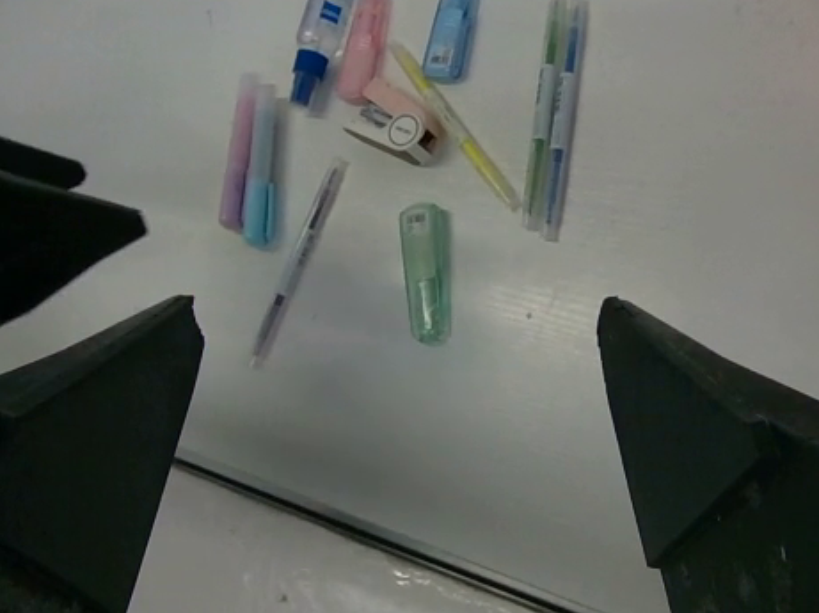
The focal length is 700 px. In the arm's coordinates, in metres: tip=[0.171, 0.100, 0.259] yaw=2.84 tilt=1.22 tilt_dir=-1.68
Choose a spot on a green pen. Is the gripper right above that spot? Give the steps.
Green pen: at (556, 15)
Where the gripper would land: (637, 389)
Gap right in the image ≈ -0.030 m
Gap up in the image ≈ 0.227 m
Image right, in the arm's axes = (cos(yaw), sin(yaw)) = (cos(2.84), sin(2.84)) = (-0.955, 0.297)
Image up, in the arm's axes = (-sin(yaw), cos(yaw)) = (-0.297, -0.955)
Move = gap right * image right + gap up * image up = -0.030 * (-0.955, 0.297) + 0.227 * (-0.297, -0.955) = (-0.039, -0.226) m
Goal = tip + move = (0.171, 0.100) + (-0.039, -0.226) = (0.132, -0.126) m
Distance to move = sqrt((-0.039)^2 + (-0.226)^2) = 0.229 m
Lined up (within 0.02 m)? 0.229 >= 0.02, so no
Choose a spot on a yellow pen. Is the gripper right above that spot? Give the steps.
Yellow pen: at (427, 87)
Where the gripper would land: (637, 389)
Gap right in the image ≈ -0.117 m
Gap up in the image ≈ 0.195 m
Image right, in the arm's axes = (cos(yaw), sin(yaw)) = (cos(2.84), sin(2.84)) = (-0.955, 0.297)
Image up, in the arm's axes = (-sin(yaw), cos(yaw)) = (-0.297, -0.955)
Move = gap right * image right + gap up * image up = -0.117 * (-0.955, 0.297) + 0.195 * (-0.297, -0.955) = (0.054, -0.221) m
Goal = tip + move = (0.171, 0.100) + (0.054, -0.221) = (0.225, -0.121) m
Distance to move = sqrt(0.054^2 + (-0.221)^2) = 0.228 m
Lined up (within 0.02 m)? 0.228 >= 0.02, so no
